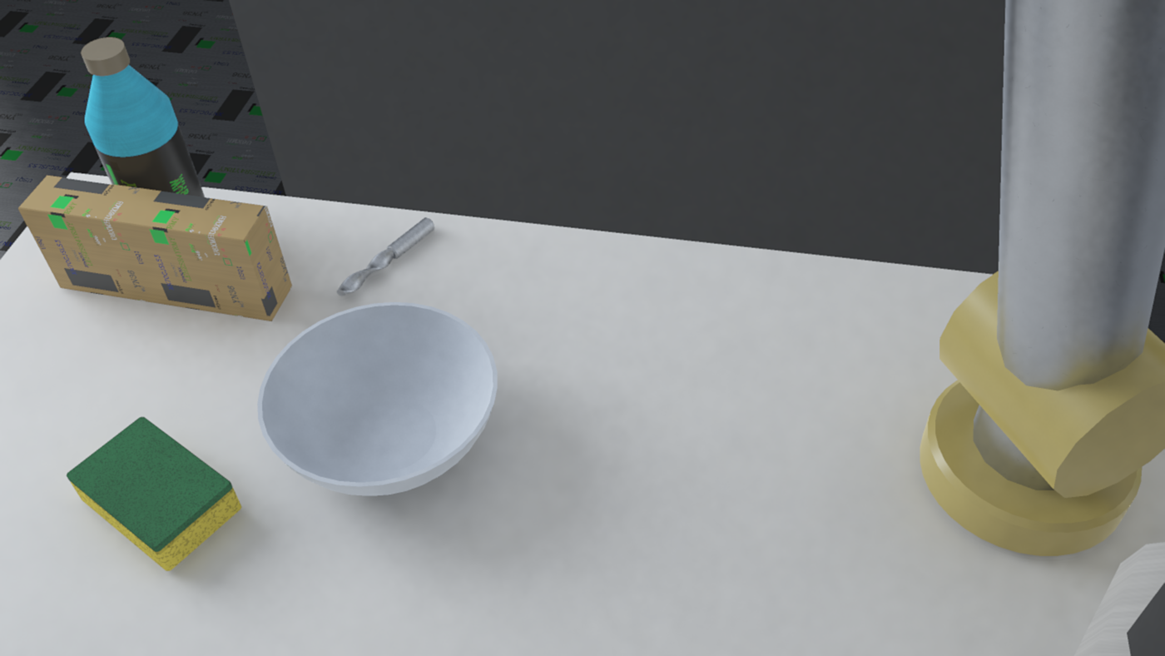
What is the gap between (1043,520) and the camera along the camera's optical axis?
0.667 metres

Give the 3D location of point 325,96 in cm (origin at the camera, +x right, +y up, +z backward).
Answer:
(-31.1, 28.0, -132.1)

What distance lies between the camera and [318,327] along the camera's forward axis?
0.770 meters

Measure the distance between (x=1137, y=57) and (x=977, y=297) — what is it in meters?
0.253

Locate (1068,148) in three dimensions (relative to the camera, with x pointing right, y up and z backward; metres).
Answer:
(0.207, 0.076, -0.466)

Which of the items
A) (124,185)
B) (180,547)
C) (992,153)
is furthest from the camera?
(992,153)

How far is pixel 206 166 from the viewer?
2433 mm

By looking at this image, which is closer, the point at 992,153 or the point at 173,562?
the point at 173,562

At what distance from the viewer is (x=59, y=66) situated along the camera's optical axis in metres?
2.727

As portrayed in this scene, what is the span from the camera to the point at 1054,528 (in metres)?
0.666

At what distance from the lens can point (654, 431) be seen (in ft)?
2.513

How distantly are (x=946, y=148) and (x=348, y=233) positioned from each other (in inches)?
26.54

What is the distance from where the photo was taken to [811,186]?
1278 mm

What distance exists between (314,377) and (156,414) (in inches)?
4.80

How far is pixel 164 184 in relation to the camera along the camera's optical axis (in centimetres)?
84.9

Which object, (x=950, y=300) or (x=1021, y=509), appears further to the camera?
(x=950, y=300)

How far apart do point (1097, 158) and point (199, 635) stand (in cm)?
56.1
